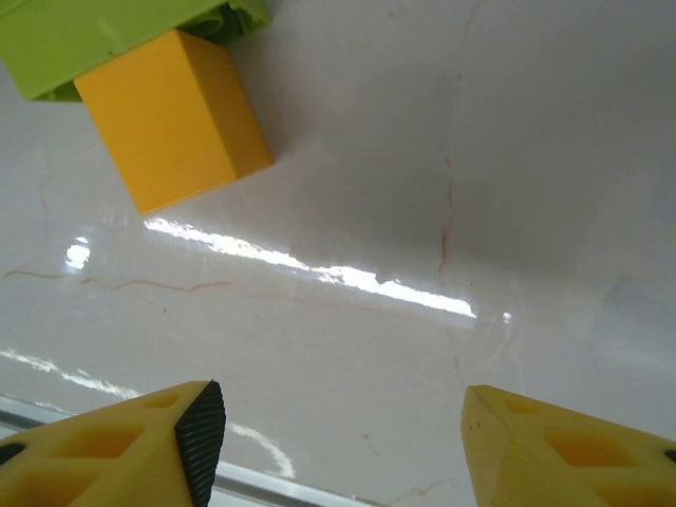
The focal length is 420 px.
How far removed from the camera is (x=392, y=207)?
0.445 ft

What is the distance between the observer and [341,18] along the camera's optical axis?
4.70 inches

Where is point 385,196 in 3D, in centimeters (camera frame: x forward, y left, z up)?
(13.5, -1.6, 1.8)

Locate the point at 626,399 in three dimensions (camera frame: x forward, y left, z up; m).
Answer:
(0.146, -0.103, -0.052)

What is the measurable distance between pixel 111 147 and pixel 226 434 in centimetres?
12.8

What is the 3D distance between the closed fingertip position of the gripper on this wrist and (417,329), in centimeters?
6.2

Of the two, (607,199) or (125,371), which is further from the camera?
(125,371)

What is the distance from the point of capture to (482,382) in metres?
0.152

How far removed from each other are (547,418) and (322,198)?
9.1 cm

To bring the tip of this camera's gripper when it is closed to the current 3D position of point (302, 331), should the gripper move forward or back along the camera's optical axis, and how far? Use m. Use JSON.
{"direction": "forward", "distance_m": 0.062}

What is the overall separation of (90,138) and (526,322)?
16.4 centimetres

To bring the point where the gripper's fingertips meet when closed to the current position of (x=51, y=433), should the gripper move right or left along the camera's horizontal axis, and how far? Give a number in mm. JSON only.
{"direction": "left", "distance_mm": 48}

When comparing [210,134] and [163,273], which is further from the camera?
[163,273]

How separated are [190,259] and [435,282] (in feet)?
0.291

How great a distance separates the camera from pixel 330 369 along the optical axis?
0.524 feet

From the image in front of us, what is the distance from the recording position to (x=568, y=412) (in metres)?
0.076

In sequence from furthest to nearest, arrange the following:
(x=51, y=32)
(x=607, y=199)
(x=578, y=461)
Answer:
(x=607, y=199) > (x=51, y=32) > (x=578, y=461)

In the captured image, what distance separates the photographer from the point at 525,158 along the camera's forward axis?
125 mm

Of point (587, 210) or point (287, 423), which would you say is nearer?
point (587, 210)

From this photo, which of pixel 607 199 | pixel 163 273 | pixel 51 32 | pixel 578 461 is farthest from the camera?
pixel 163 273

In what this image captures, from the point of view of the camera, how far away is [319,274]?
0.147 metres

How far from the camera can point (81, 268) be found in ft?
0.530

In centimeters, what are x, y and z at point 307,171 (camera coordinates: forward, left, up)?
(13.6, 0.9, 2.7)

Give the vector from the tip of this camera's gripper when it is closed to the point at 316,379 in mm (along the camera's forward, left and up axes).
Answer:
(69, 9, -16)

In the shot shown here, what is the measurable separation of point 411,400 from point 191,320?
3.57 inches

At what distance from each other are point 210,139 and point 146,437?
70mm

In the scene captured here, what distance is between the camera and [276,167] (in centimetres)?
13.7
